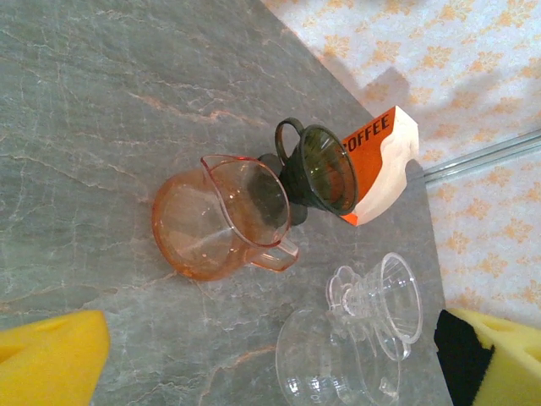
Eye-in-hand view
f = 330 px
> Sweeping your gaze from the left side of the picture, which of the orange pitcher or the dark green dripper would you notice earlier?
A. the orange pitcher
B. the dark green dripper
A
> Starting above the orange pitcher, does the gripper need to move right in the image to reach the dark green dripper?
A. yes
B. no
A
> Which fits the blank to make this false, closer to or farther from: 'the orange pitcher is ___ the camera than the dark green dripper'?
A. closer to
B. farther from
B
